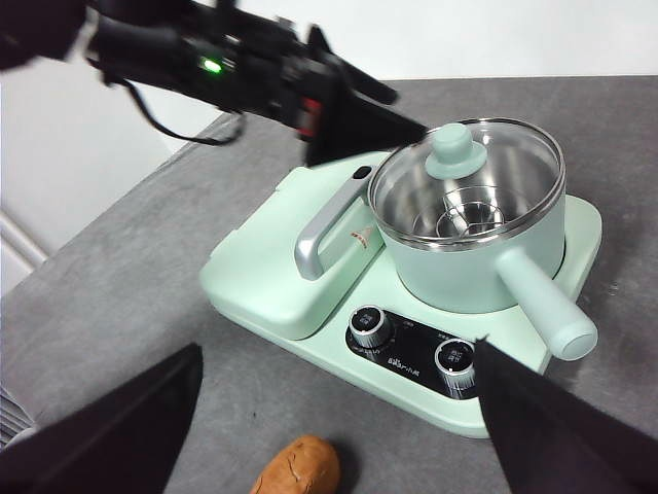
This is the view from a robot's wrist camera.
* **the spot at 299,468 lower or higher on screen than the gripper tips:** Lower.
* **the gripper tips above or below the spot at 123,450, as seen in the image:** Above.
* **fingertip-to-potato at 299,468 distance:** 28.1 centimeters.
